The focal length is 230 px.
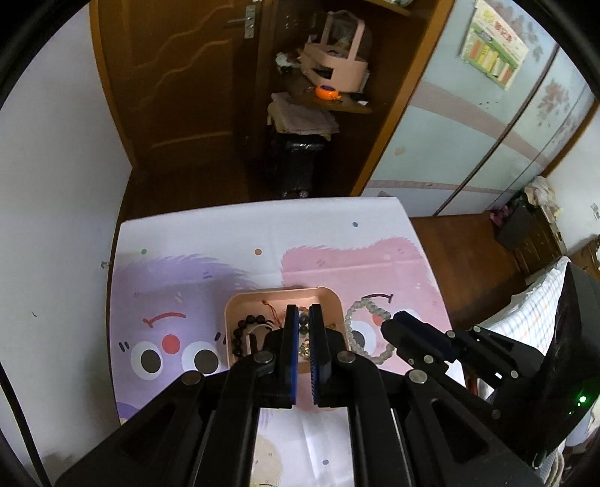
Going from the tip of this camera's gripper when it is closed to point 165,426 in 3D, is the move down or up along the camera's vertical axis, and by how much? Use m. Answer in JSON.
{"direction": "down", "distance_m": 0.019}

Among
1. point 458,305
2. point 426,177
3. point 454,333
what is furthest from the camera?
point 458,305

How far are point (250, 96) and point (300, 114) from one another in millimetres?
370

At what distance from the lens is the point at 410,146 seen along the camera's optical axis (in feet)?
2.661

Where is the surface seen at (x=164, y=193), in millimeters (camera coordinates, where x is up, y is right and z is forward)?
(372, -822, 1209)

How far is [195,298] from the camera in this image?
1.175 feet

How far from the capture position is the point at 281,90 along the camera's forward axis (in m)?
1.042

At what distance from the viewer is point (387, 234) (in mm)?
485

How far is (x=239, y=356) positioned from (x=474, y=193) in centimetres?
176.1

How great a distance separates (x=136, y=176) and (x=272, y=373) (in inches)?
65.17

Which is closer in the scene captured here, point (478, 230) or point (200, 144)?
point (200, 144)

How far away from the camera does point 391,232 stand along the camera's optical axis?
0.489 m

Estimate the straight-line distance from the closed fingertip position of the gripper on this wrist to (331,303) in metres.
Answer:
0.248

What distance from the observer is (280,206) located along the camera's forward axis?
18.48 inches

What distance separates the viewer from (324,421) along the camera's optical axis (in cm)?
29.5

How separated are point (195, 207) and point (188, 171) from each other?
1.066ft

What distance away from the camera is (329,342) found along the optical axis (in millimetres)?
95

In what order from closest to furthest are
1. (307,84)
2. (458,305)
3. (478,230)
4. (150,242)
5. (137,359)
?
(137,359)
(150,242)
(307,84)
(458,305)
(478,230)

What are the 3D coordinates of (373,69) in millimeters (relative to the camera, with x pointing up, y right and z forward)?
(675, 275, 606)

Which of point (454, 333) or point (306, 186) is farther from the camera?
point (306, 186)

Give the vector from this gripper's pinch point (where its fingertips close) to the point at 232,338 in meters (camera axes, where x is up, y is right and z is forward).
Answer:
(-0.095, -0.101, 0.200)

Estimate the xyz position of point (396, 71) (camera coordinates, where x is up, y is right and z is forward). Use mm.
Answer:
(586, 315, 515)

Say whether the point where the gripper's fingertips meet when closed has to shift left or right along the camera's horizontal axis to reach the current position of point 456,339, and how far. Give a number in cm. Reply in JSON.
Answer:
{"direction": "right", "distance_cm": 11.5}

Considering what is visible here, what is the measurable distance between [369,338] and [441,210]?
146.1 centimetres

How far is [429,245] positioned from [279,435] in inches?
57.40

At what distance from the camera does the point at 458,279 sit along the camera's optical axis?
1289 millimetres

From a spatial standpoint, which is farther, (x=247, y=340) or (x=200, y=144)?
(x=200, y=144)
